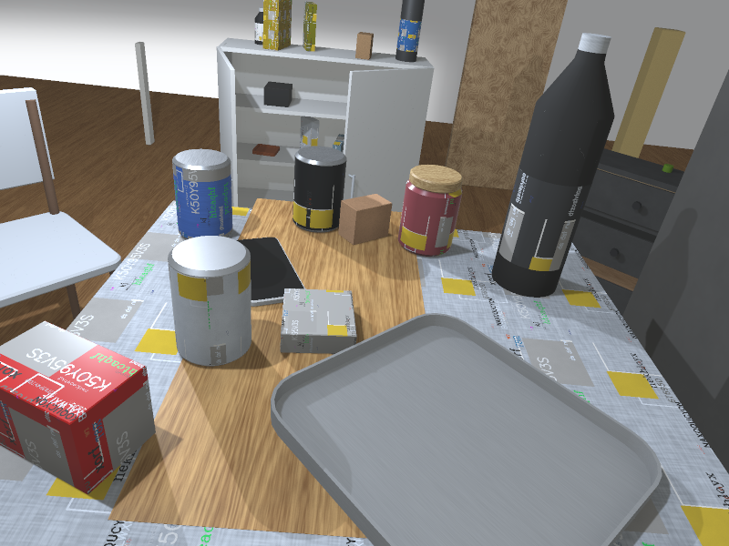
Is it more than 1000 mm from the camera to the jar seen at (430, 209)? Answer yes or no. No.
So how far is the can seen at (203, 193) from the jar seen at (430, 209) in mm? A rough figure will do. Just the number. 299
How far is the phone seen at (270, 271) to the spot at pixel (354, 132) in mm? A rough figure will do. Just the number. 1470
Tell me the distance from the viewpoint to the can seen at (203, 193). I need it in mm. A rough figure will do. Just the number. 690
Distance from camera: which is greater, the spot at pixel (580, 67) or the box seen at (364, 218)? box seen at (364, 218)
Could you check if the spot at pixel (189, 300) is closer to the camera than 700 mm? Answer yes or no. Yes.
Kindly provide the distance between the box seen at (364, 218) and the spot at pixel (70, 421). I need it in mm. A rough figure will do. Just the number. 480
